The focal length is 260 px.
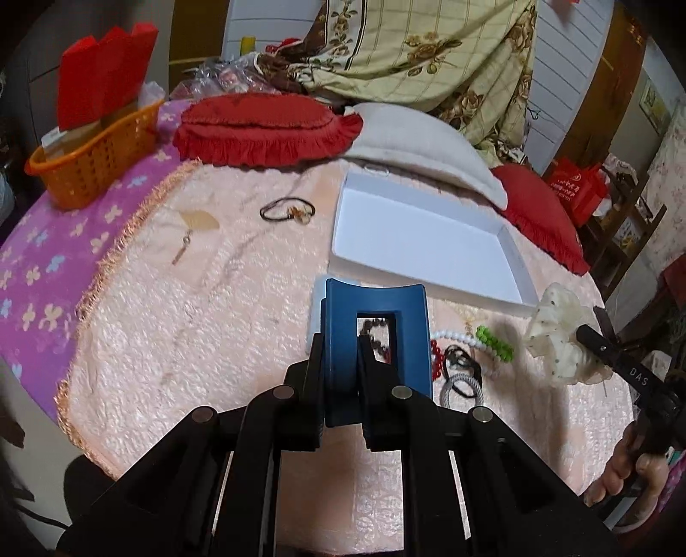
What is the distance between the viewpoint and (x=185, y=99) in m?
0.64

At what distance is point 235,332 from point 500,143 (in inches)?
48.87

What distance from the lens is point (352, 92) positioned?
73.8 cm

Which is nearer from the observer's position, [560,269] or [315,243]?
[315,243]

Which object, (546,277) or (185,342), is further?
(546,277)

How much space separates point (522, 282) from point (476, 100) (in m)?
0.84

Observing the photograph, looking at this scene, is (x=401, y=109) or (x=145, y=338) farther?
(x=401, y=109)

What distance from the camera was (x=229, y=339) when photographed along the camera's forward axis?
23.6 centimetres

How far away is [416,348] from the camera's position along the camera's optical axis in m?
0.11

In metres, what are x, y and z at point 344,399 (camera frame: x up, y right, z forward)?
(-0.049, 0.002, 0.102)

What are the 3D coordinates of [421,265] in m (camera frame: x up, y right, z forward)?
(0.022, 0.116, 0.360)

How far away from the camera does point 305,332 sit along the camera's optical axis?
10.28 inches

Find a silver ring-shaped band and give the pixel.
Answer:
(446,390)

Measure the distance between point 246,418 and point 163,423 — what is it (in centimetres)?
19.0

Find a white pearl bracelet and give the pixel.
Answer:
(450, 336)

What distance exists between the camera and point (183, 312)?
24.0 centimetres

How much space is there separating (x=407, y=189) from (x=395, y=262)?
0.17 metres

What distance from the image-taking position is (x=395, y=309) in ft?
0.39

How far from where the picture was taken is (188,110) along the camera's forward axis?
411 millimetres

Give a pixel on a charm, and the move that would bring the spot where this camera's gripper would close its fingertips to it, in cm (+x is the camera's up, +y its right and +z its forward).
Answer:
(287, 210), offset (13.4, -7.2, 22.9)
